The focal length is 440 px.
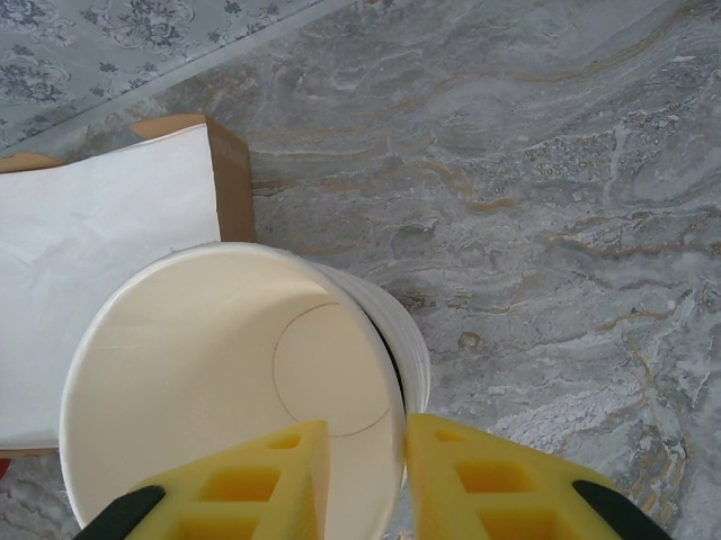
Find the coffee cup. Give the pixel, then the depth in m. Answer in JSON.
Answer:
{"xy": [225, 372], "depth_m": 0.157}

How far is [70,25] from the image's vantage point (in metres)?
0.308

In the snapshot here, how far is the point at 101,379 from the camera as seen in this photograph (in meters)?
0.117

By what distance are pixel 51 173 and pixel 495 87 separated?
13.16 inches

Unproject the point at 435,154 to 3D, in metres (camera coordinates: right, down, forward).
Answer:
(0.051, -0.081, 0.308)

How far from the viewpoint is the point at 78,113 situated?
0.385 metres

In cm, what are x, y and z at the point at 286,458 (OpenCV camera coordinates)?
(-1.2, 3.1, 7.3)

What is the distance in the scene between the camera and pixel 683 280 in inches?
10.56

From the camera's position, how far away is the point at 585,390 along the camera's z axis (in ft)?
0.902

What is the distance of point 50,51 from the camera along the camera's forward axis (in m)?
0.324

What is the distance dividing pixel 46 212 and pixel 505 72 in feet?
1.150

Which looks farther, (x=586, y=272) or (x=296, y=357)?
(x=586, y=272)

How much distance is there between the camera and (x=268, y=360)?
18.0 centimetres

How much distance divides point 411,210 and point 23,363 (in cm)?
30.3

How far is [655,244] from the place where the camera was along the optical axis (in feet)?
0.896

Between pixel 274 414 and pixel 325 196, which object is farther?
pixel 325 196

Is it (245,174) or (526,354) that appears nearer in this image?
(526,354)

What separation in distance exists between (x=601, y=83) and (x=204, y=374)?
0.299m
